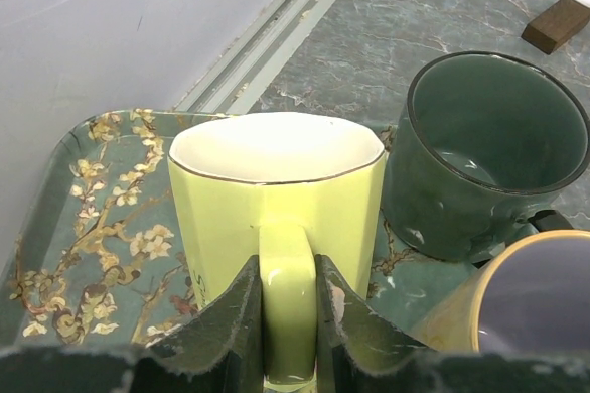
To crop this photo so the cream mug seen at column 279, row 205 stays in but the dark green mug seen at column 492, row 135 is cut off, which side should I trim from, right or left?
right
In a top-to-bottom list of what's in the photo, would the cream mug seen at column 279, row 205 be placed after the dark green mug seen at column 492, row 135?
yes
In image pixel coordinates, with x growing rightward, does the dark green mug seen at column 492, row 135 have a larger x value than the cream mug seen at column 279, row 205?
yes
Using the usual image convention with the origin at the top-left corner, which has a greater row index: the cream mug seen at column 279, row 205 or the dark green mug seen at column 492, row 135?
the cream mug
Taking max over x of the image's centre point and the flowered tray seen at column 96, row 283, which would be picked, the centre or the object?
the centre
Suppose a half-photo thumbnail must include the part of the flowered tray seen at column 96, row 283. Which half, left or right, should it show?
left
